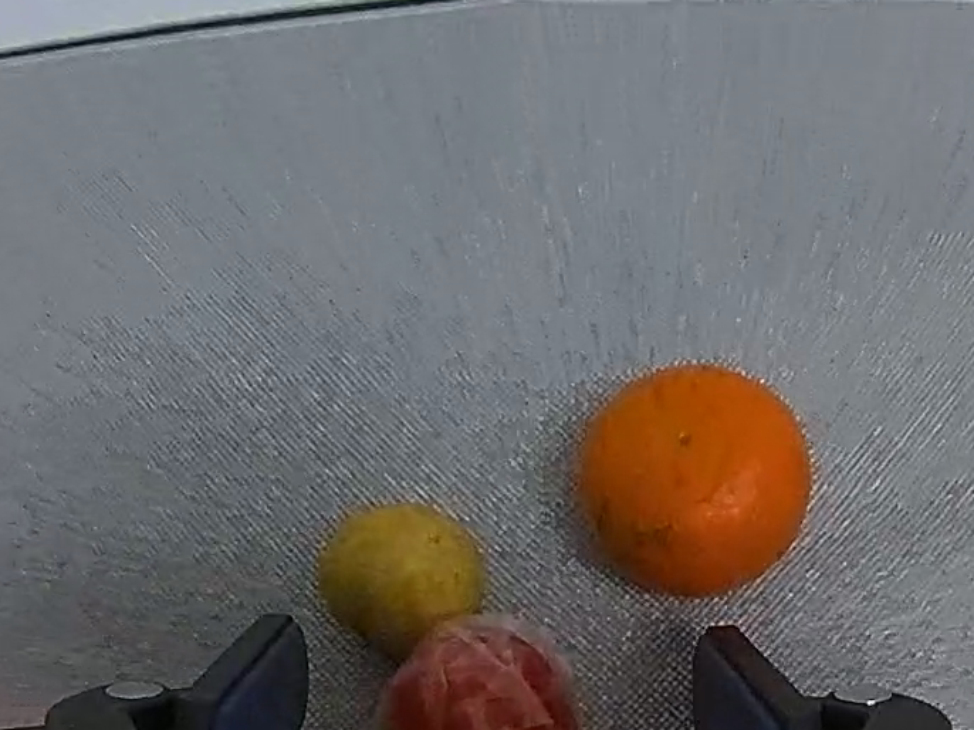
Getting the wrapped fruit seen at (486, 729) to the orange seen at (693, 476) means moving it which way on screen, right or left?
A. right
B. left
A

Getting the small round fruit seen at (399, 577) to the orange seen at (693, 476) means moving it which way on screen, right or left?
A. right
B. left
A

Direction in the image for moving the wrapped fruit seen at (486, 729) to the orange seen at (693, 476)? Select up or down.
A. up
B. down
A

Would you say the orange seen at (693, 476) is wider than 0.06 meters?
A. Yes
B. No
B

